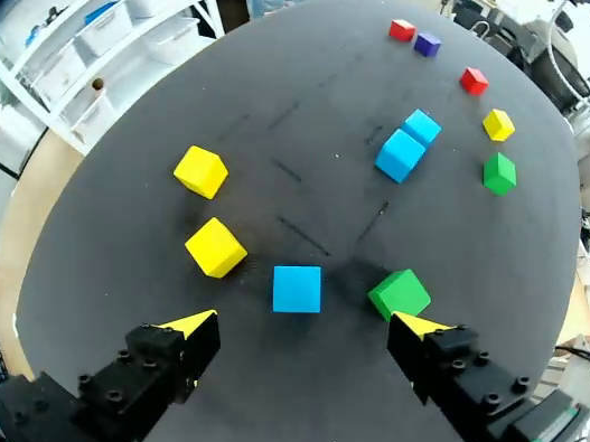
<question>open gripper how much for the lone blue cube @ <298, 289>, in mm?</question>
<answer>I'd put it at 31 millimeters.</answer>
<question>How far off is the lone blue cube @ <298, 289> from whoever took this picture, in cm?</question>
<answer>14.6 centimeters, roughly.</answer>
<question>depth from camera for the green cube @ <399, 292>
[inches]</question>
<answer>About 5.6 inches from the camera.</answer>
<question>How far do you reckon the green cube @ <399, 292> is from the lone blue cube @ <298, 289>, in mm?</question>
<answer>Straight line: 67 millimeters.</answer>
